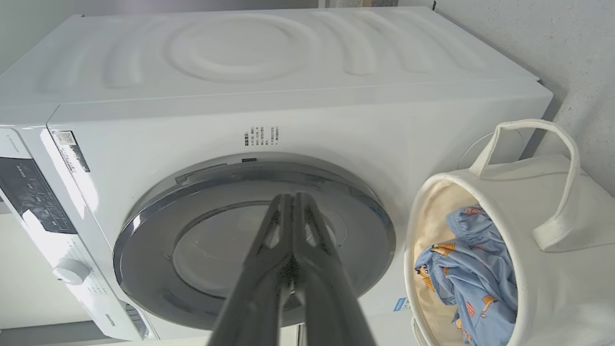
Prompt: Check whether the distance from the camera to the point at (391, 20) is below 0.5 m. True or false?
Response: False.

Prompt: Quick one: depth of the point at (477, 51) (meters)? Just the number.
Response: 0.603

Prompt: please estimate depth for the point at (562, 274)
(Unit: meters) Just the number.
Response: 0.362

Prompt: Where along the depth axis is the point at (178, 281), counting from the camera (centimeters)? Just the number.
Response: 64.8

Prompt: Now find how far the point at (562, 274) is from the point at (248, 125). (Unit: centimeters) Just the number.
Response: 38.8

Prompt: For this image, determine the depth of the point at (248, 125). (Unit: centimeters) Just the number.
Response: 43.8

